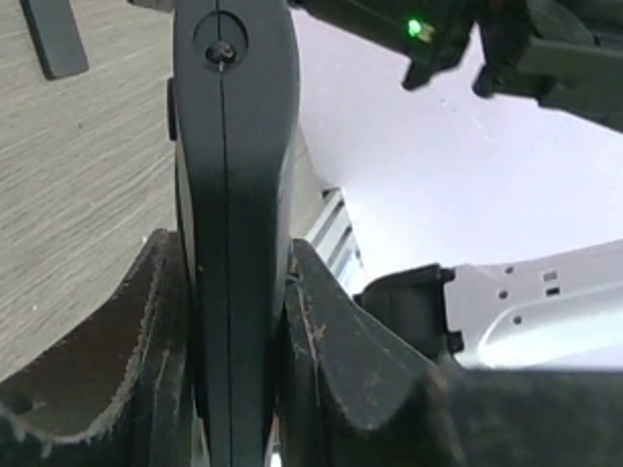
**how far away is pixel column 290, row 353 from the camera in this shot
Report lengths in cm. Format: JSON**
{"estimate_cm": 9}

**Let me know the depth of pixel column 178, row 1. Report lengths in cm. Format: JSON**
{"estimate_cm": 8}

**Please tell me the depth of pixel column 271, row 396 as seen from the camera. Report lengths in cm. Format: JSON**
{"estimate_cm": 11}

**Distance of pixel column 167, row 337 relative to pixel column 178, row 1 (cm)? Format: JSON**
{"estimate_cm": 4}

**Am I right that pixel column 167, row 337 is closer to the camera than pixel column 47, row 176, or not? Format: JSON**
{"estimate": true}

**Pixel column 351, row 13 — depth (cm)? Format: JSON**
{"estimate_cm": 28}

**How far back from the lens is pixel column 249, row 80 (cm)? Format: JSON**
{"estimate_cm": 8}

